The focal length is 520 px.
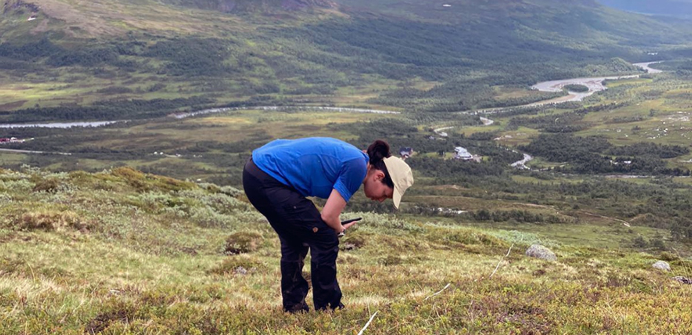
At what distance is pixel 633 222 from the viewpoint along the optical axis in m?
56.7

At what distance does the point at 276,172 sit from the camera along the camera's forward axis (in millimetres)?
7902

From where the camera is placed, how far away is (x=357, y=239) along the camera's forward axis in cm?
2364

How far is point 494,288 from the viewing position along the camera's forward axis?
1048cm

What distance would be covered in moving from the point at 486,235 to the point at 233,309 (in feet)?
78.3

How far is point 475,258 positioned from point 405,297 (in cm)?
1427

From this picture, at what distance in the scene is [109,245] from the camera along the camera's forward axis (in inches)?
662

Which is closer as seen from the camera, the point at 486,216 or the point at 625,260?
the point at 625,260

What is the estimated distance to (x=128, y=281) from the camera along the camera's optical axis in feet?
39.0

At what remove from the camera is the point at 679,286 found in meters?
13.2

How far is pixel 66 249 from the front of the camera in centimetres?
1514

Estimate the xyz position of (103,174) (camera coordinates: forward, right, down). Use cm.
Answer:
(3472, -1619, 46)

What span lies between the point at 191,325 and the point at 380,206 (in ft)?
192

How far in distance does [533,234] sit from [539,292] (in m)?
33.0

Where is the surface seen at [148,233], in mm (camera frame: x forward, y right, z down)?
(20391, -7752, 2596)

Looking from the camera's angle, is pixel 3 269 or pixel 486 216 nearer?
pixel 3 269

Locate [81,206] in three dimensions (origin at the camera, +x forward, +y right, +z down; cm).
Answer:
(2314, -1175, 175)

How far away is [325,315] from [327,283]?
1.74 feet

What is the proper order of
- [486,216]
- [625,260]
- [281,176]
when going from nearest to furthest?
1. [281,176]
2. [625,260]
3. [486,216]

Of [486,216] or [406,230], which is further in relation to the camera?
[486,216]

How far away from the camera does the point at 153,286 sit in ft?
35.7

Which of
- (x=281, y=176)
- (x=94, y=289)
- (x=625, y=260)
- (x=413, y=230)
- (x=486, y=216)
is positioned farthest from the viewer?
(x=486, y=216)

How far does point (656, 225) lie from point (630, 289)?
169 ft
